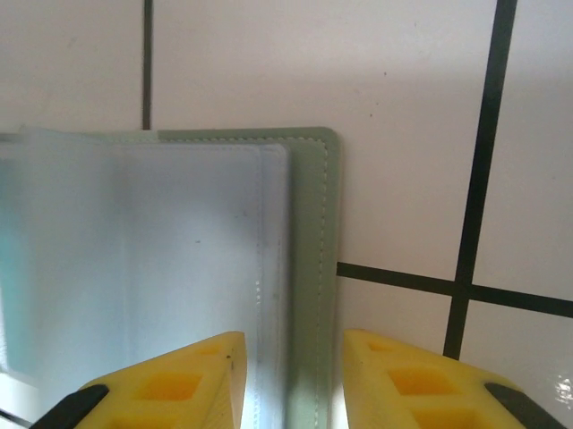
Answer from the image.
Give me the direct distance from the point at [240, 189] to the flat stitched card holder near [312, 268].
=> My estimate is 0.030 meters.
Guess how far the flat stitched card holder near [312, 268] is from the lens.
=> Estimated at 0.098 meters.
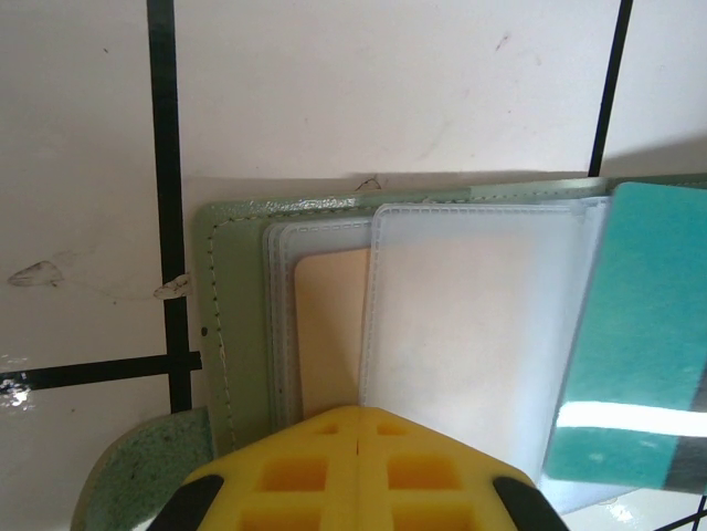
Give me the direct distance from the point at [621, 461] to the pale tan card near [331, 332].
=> My estimate is 0.096 meters.
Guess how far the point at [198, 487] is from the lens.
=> Estimated at 0.061 meters.
